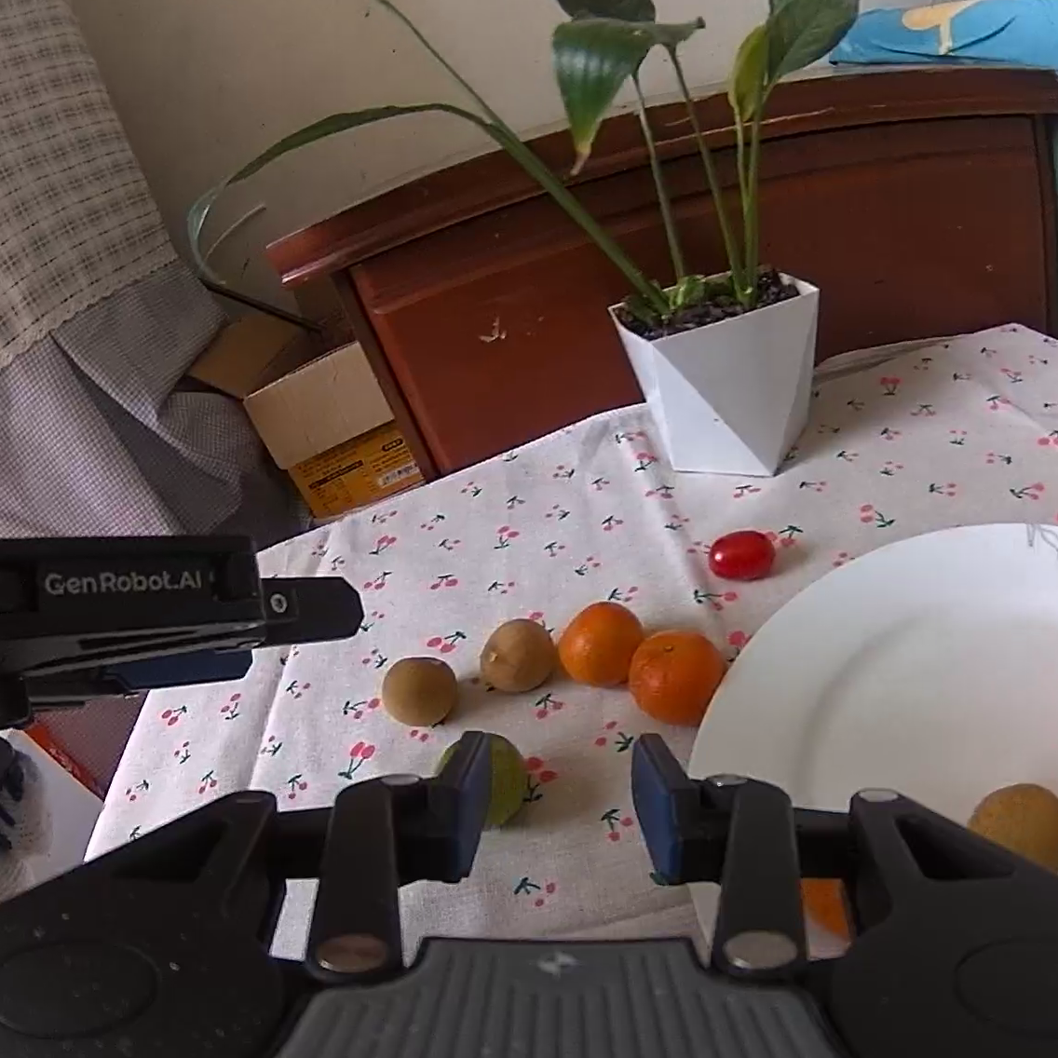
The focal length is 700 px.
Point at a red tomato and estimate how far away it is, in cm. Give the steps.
Position in the image: (742, 554)
Endpoints: (710, 555), (775, 555)
Apparent size = 775 - 710 = 65 px
Physical size: about 2.6 cm
Depth = focal length * physical size / apparent size = 700 * 2.6 / 65 = 28.0 cm
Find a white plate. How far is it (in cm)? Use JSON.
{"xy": [949, 668], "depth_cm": 19.8}
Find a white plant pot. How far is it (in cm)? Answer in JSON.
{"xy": [727, 390], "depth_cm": 29.7}
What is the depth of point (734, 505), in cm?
31.6
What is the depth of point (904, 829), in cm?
7.8
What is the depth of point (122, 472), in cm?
44.2
